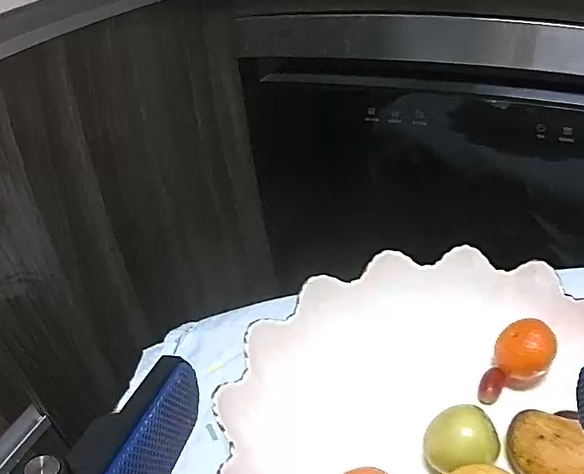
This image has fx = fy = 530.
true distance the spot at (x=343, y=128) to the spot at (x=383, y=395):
0.334 m.
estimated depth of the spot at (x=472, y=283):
0.389 m.
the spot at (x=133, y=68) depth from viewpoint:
0.530 m.
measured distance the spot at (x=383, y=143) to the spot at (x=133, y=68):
0.292 m.
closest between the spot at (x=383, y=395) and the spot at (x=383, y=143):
The spot at (x=383, y=395).
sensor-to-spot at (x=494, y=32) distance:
0.453 m.
